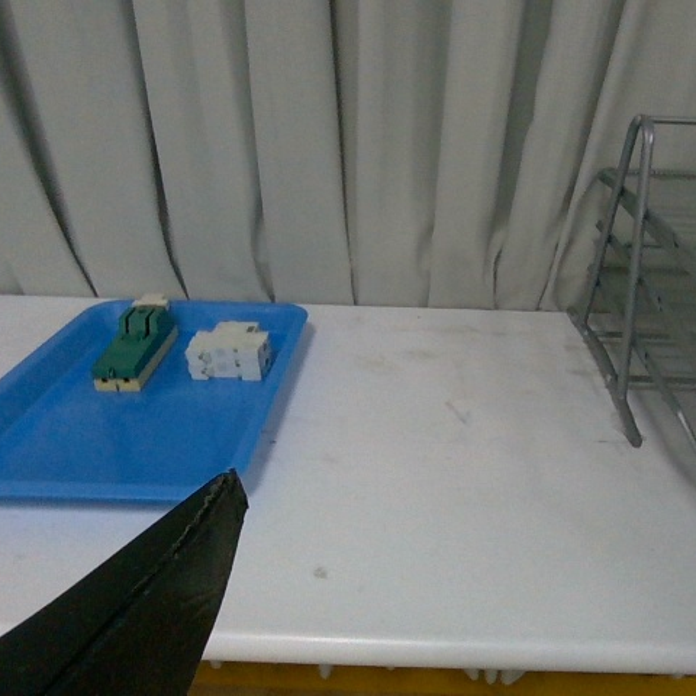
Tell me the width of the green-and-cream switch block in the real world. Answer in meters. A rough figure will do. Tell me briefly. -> About 0.05 m.
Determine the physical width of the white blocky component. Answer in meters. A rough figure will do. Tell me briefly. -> roughly 0.08 m
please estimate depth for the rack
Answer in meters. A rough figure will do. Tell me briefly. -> 0.61 m.
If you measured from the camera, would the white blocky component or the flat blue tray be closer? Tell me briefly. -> The flat blue tray, by the look of it.
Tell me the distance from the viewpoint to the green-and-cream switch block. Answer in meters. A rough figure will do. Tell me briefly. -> 0.61 m or so.
